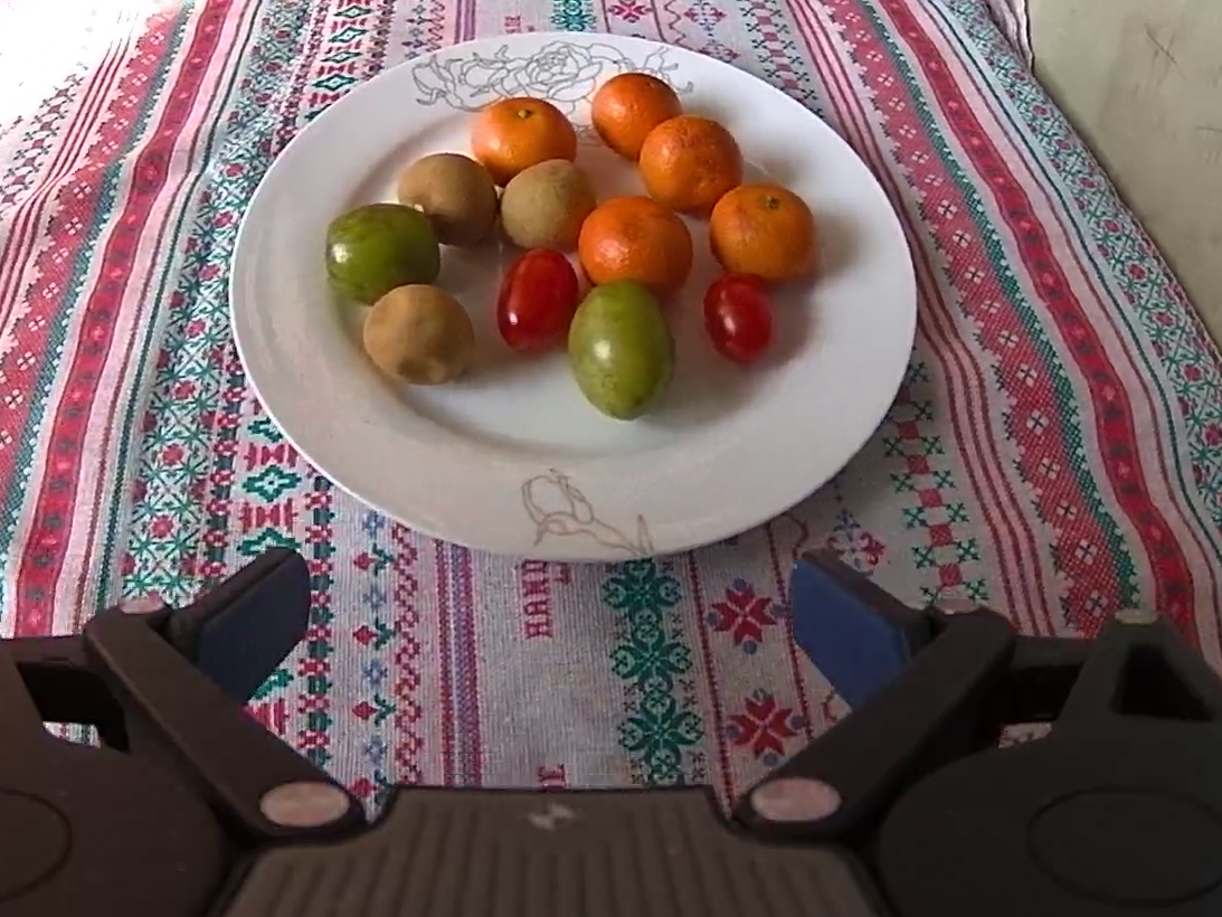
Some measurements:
Q: How wide is the green fruit at (618,341), for grasping purposes?
A: 1.0in.
Q: Give an estimate of the distance between the orange at (637,239) and the white plate at (501,462).
A: 2.8in.
